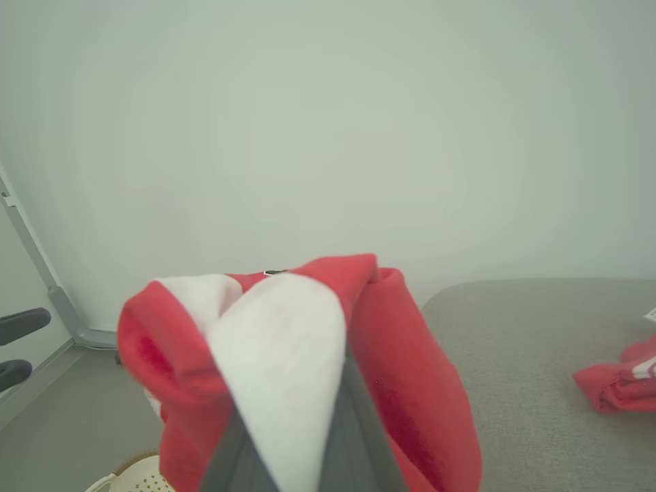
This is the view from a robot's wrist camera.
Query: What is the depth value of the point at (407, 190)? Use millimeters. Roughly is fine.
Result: 612
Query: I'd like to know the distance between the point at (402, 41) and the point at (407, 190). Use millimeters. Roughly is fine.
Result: 232
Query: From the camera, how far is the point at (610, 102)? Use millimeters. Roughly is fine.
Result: 495
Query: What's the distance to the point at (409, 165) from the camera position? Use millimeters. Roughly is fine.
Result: 591
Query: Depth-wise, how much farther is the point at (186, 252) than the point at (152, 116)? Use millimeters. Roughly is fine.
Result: 143
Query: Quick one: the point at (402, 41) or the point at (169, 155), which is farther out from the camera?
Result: point at (169, 155)
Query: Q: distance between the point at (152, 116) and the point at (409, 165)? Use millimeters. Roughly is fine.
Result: 481
